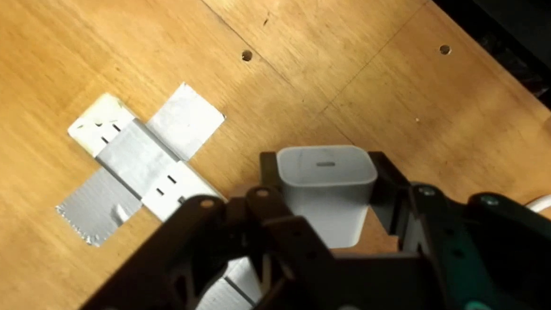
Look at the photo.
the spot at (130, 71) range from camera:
29.3 cm
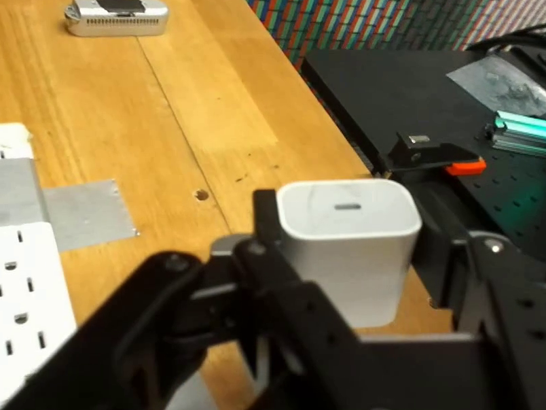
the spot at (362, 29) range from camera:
125.1 cm
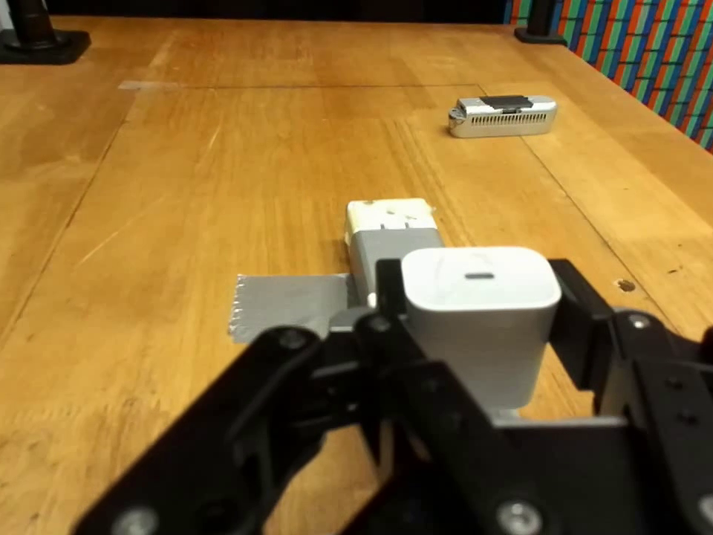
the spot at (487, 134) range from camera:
42.5 cm
